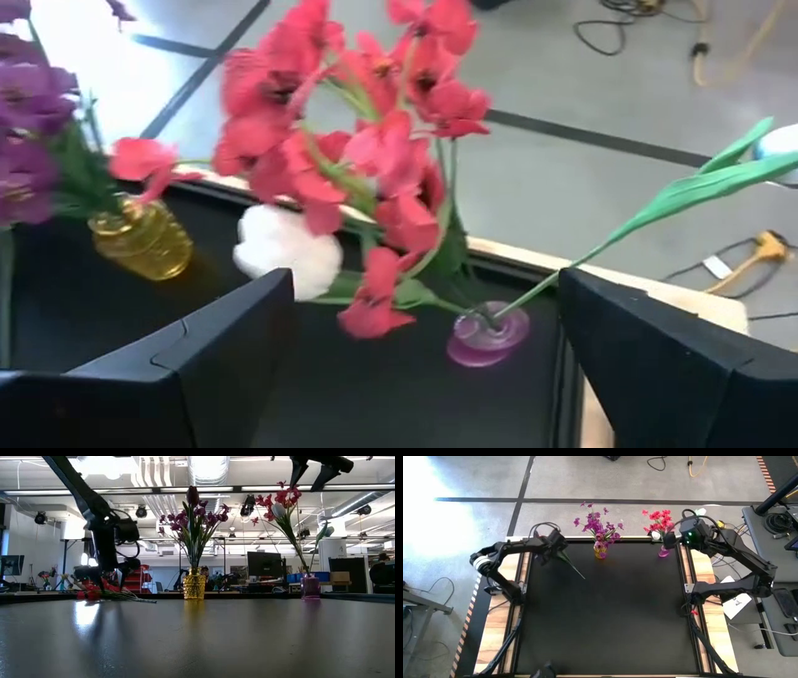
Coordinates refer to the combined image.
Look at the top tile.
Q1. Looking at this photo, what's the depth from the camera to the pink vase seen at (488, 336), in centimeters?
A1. 37.8 centimeters

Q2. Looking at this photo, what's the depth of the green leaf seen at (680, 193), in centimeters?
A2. 25.3 centimeters

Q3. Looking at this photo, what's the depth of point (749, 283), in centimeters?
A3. 136.4 centimeters

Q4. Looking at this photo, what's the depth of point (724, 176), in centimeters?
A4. 23.8 centimeters

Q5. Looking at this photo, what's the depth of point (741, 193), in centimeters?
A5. 154.4 centimeters

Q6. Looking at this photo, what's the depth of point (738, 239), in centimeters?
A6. 144.7 centimeters

